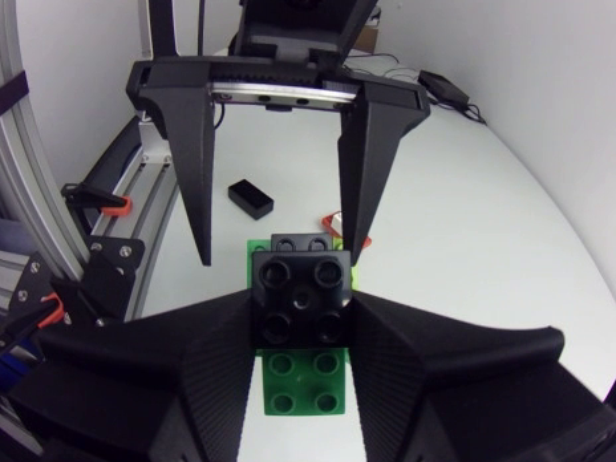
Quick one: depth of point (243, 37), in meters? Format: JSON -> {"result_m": 0.115}
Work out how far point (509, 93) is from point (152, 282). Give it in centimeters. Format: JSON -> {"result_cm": 108.4}
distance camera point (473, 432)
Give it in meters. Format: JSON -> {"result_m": 0.028}
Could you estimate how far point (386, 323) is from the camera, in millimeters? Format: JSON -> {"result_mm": 62}
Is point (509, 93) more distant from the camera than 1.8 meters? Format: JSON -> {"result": false}
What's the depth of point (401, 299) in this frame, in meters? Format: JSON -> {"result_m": 0.352}
